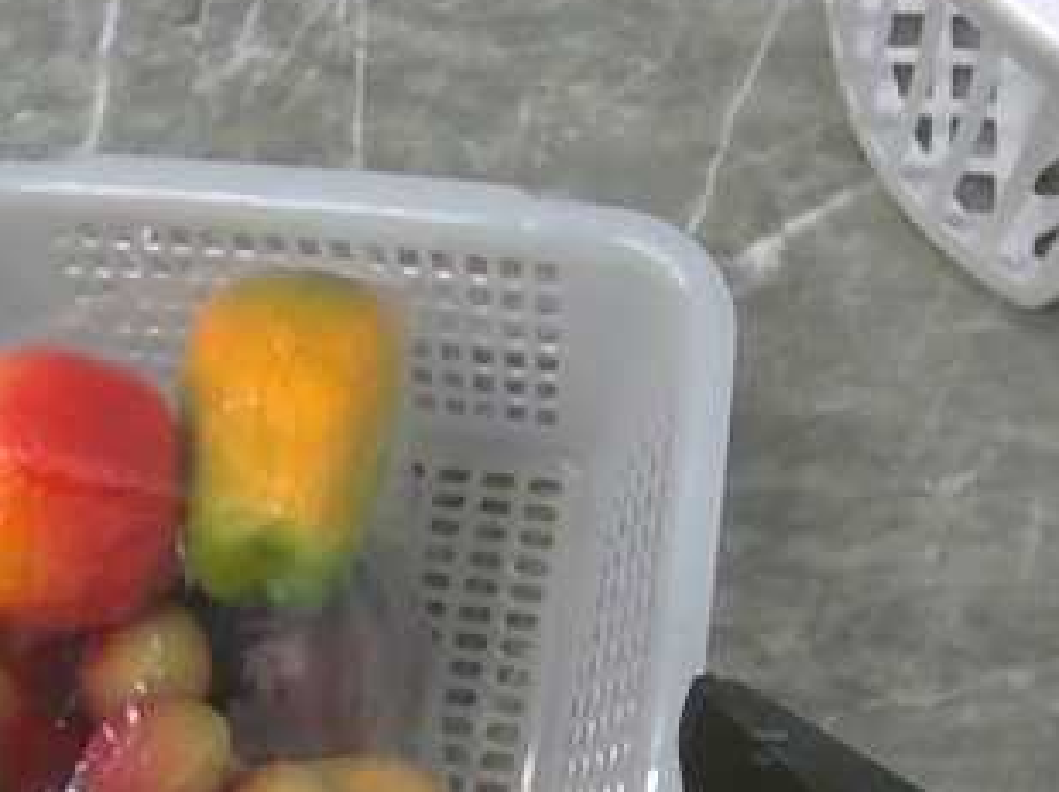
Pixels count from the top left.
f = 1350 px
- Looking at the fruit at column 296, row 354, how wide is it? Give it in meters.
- I'd put it at 0.05 m.
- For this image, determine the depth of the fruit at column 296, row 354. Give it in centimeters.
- Roughly 35 cm.
